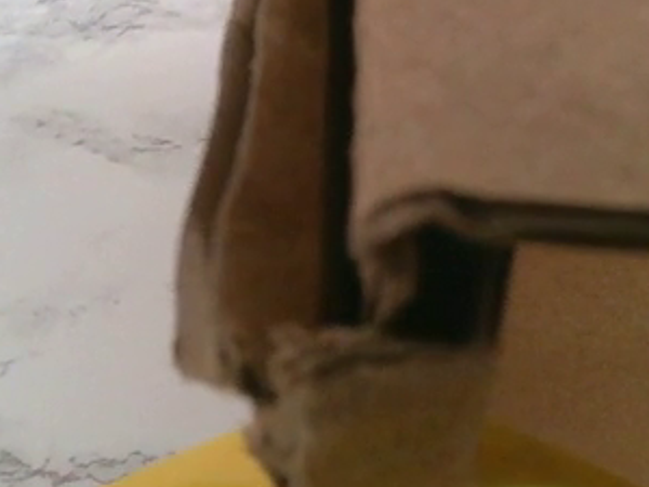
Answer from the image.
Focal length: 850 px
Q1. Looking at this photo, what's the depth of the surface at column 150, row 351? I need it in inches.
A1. About 8.6 inches

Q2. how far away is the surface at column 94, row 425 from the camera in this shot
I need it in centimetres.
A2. About 21.1 centimetres

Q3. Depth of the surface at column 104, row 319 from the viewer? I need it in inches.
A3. About 8.9 inches

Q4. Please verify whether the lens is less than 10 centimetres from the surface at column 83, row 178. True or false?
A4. False

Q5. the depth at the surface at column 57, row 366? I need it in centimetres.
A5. About 22.0 centimetres

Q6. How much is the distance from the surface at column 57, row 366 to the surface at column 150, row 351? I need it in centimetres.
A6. About 2.4 centimetres

